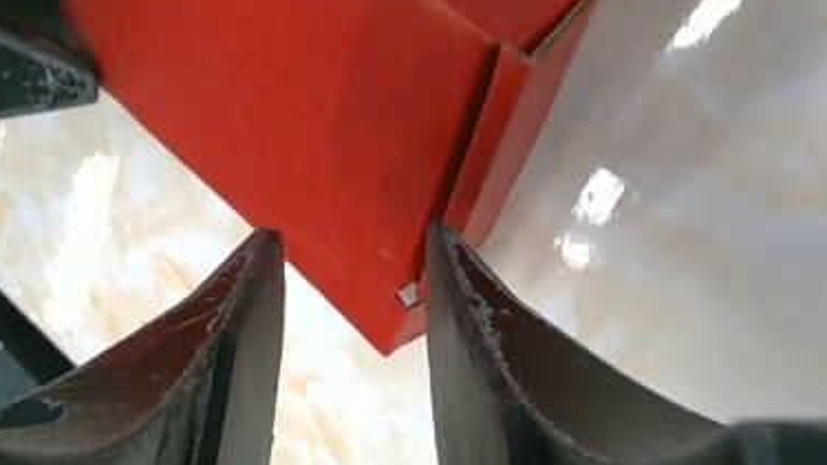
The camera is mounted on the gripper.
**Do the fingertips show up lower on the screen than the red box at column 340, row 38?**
Yes.

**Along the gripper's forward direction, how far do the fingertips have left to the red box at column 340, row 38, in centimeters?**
The red box at column 340, row 38: 3 cm.

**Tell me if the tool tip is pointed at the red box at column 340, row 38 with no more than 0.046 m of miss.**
Yes.

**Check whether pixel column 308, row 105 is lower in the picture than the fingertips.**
No.

